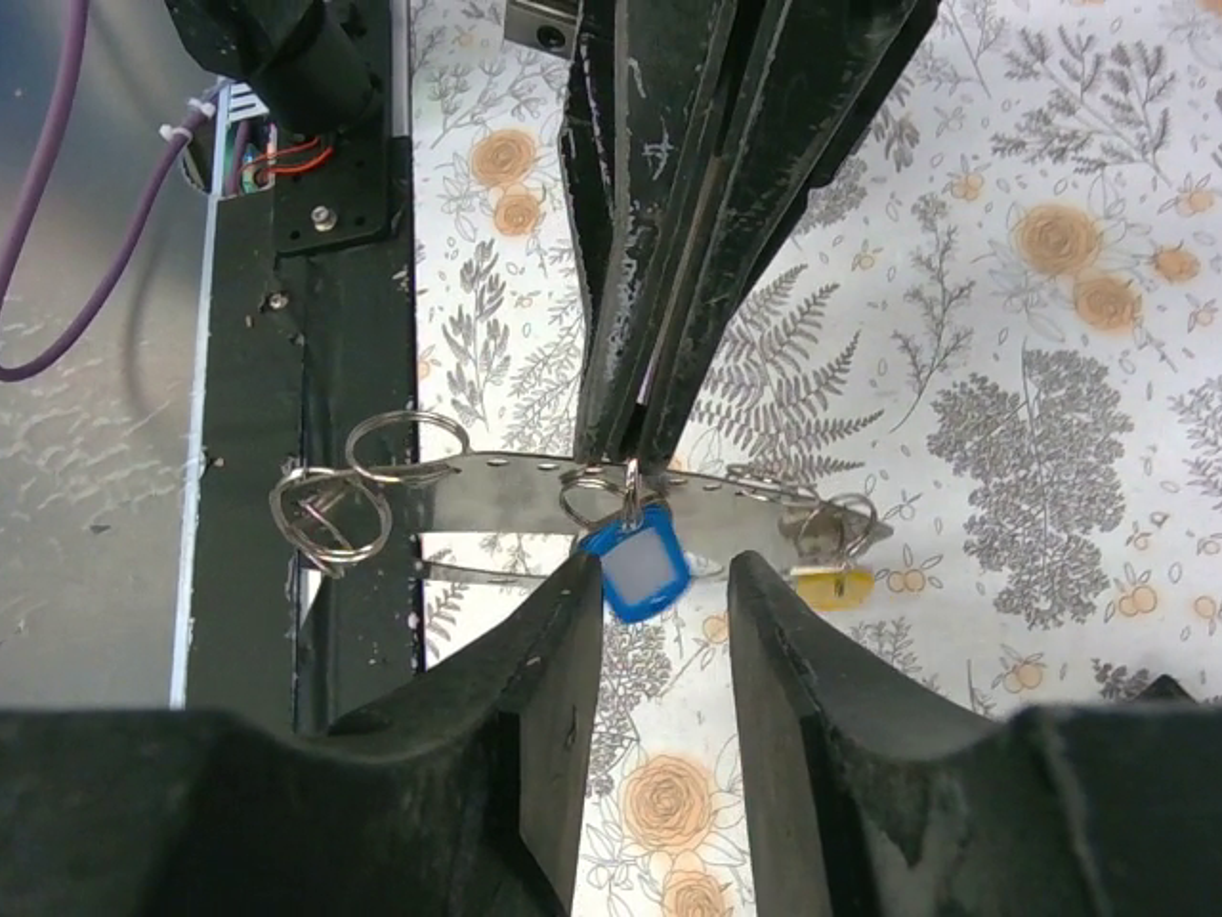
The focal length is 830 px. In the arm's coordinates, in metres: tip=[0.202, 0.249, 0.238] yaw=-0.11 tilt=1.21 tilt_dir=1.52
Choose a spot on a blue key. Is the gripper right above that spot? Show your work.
Blue key: at (640, 553)
Spot straight below the gripper: (675, 583)
Gap right in the picture ≈ -0.007 m
Gap up in the picture ≈ 0.005 m
Picture right, in the arm's axes = (cos(yaw), sin(yaw)) = (cos(-0.11), sin(-0.11)) = (0.994, -0.110)
Picture up, in the arm's axes = (-sin(yaw), cos(yaw)) = (0.110, 0.994)
Move = gap right × picture right + gap up × picture up = -0.007 × (0.994, -0.110) + 0.005 × (0.110, 0.994) = (-0.006, 0.006) m
Goal = tip + move = (0.202, 0.249) + (-0.006, 0.006) = (0.196, 0.255) m
Distance to move = √((-0.006)² + 0.006²) = 0.008 m
Lined up (within 0.02 m)? 0.008 < 0.02, so yes
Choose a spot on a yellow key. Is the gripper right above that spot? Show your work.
Yellow key: at (831, 591)
Spot straight below the gripper: (675, 583)
Gap right in the picture ≈ 0.037 m
Gap up in the picture ≈ 0.036 m
Picture right, in the arm's axes = (cos(yaw), sin(yaw)) = (cos(-0.11), sin(-0.11)) = (0.994, -0.110)
Picture up, in the arm's axes = (-sin(yaw), cos(yaw)) = (0.110, 0.994)
Move = gap right × picture right + gap up × picture up = 0.037 × (0.994, -0.110) + 0.036 × (0.110, 0.994) = (0.041, 0.032) m
Goal = tip + move = (0.202, 0.249) + (0.041, 0.032) = (0.243, 0.281) m
Distance to move = √(0.041² + 0.032²) = 0.052 m
Lined up (within 0.02 m)? 0.052 ≥ 0.02, so no
